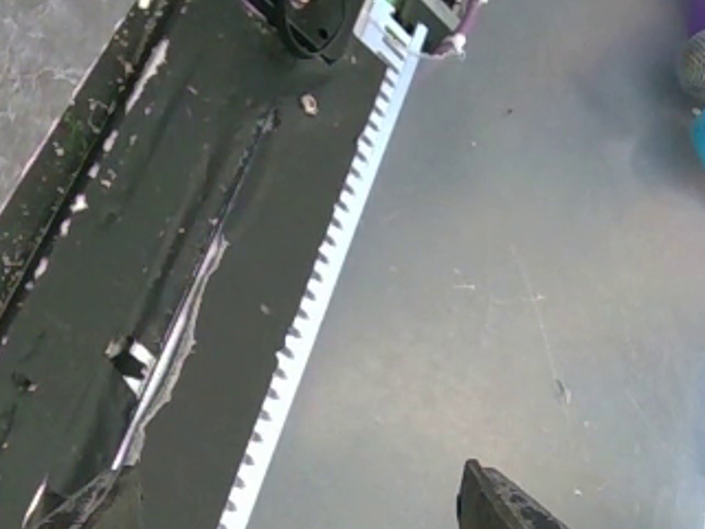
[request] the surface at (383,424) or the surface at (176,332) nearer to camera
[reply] the surface at (176,332)
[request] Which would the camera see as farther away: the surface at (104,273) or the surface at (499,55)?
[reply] the surface at (499,55)
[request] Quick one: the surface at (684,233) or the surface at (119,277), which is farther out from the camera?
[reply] the surface at (684,233)
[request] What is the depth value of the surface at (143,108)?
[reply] ~0.415m
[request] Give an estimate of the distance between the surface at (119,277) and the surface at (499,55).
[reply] ~0.316m
